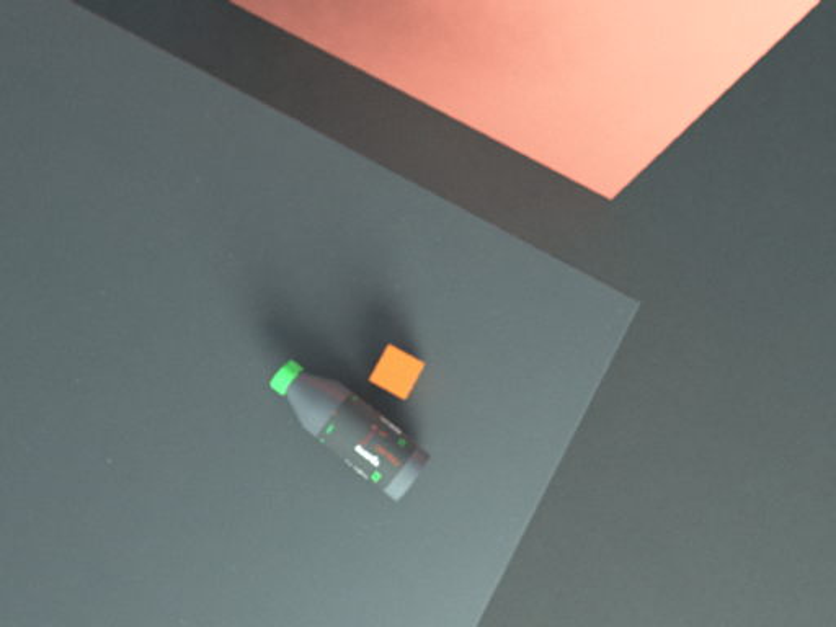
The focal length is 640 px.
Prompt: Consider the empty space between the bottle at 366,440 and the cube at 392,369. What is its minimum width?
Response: 0.020 meters.

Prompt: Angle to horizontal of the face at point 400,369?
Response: 0°.

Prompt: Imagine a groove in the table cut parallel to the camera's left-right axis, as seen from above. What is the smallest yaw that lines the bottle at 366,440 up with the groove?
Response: 38°.

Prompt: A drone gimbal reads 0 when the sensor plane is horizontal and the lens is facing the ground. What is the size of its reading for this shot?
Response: 6°.

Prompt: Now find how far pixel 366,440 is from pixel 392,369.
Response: 0.068 meters.

